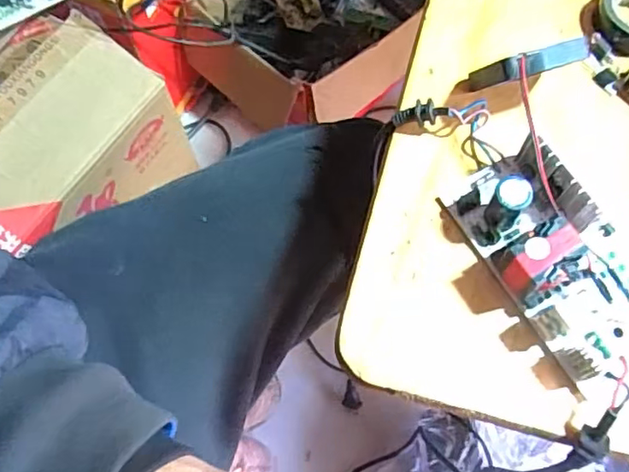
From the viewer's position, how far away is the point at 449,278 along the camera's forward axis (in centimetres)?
30.3

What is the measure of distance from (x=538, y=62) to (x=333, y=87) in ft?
1.637

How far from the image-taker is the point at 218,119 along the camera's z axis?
97.5 centimetres

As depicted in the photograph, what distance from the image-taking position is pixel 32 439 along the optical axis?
261 mm

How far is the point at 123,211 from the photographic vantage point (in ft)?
1.421

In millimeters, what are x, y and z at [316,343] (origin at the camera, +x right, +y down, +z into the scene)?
(4, 156, 853)

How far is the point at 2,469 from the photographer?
26.5 cm

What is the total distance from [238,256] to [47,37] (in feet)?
1.276

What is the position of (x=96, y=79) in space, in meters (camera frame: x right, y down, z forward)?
(-0.228, -0.164, 0.627)

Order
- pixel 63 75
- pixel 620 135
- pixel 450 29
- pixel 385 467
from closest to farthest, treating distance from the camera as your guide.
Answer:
pixel 620 135, pixel 450 29, pixel 63 75, pixel 385 467

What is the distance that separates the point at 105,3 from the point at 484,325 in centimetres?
64.0

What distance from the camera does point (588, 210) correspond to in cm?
28.0

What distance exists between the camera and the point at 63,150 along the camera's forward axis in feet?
2.006

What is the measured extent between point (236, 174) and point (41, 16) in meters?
0.379

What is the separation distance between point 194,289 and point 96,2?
49.2cm

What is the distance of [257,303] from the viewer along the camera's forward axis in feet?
1.361

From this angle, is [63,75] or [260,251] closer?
[260,251]

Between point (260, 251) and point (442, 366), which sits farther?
point (260, 251)

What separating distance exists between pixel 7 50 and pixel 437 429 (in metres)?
0.652

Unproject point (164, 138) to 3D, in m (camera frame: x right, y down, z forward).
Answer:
(-0.182, -0.119, 0.724)

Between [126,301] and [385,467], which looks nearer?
[126,301]

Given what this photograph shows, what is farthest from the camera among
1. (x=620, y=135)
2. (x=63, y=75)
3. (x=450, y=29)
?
(x=63, y=75)

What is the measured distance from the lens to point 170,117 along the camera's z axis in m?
0.714
